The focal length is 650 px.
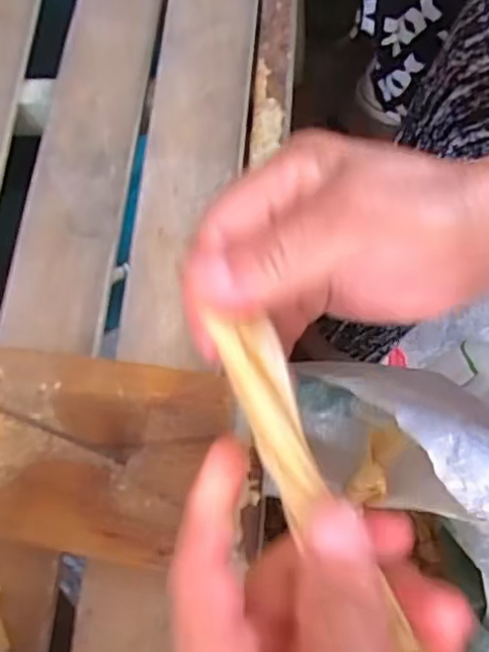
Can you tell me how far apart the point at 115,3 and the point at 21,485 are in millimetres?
341

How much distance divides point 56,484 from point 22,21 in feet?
1.12

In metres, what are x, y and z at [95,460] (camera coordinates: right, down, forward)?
(-0.075, 0.070, 0.320)

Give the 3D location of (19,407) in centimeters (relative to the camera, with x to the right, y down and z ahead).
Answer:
(-11.8, 4.6, 33.7)

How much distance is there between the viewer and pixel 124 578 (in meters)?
0.31

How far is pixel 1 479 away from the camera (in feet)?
1.04

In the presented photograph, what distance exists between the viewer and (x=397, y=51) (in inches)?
25.67

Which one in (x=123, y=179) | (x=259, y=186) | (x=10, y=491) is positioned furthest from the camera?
(x=123, y=179)

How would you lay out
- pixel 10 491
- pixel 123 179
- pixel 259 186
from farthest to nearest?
pixel 123 179 > pixel 10 491 > pixel 259 186

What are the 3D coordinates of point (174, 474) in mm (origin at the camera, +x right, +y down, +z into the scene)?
(-35, 76, 313)

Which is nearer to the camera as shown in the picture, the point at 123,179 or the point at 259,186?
the point at 259,186

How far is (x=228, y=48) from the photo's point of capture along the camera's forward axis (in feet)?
1.49

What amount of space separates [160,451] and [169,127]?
21.2 centimetres

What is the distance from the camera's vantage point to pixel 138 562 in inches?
11.68

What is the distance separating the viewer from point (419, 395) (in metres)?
0.42

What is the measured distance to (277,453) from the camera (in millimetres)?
188

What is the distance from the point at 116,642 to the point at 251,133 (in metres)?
0.30

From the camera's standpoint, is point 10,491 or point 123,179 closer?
point 10,491

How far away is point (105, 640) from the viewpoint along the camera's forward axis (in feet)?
0.95

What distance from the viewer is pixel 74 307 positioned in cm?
37.3

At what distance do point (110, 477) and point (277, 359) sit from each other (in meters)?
0.15

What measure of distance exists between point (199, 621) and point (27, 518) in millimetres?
167
